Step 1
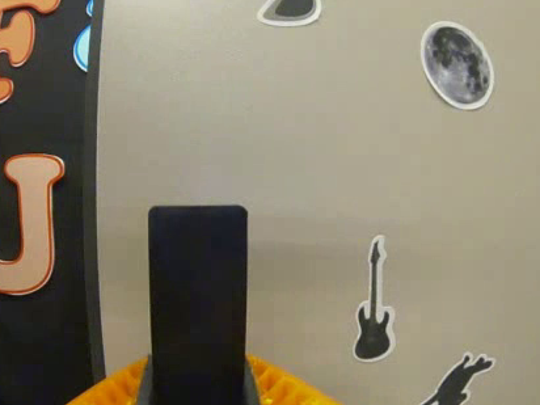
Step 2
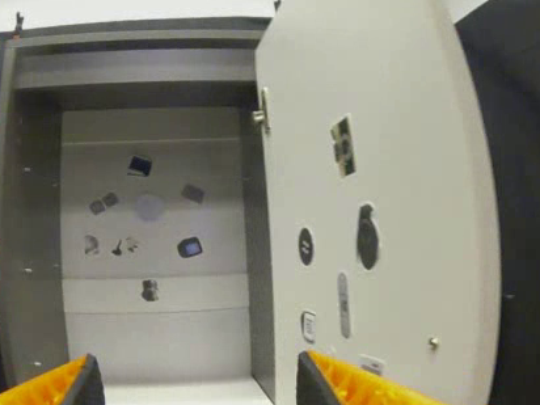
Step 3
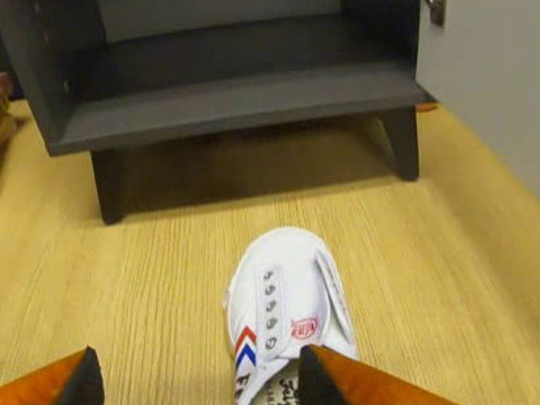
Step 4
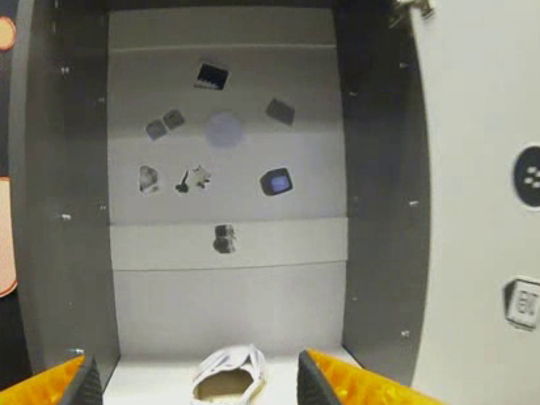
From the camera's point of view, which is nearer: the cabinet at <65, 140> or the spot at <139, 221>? cabinet at <65, 140>
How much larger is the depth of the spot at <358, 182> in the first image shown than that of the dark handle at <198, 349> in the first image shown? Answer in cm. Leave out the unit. 5.5
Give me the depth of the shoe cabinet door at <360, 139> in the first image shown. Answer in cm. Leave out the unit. 18.9
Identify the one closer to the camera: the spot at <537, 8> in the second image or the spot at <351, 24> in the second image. spot at <351, 24> in the second image
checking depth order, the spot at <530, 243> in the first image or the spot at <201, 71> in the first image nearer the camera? spot at <201, 71> in the first image
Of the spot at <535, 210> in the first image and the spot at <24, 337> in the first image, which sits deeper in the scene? spot at <24, 337> in the first image
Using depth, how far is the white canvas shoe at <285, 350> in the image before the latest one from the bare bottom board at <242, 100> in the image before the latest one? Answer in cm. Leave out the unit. 27.0
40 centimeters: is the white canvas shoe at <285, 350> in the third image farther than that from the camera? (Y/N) N
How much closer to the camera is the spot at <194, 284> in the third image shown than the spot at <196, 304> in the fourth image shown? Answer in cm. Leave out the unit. 23.4
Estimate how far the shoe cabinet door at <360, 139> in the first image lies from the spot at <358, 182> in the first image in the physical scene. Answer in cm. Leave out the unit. 2.2
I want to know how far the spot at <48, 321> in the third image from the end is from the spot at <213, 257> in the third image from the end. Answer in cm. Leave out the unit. 34.2
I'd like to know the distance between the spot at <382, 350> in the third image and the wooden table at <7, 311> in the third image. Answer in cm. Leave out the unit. 35.2
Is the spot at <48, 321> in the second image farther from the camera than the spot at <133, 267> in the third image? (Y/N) Y
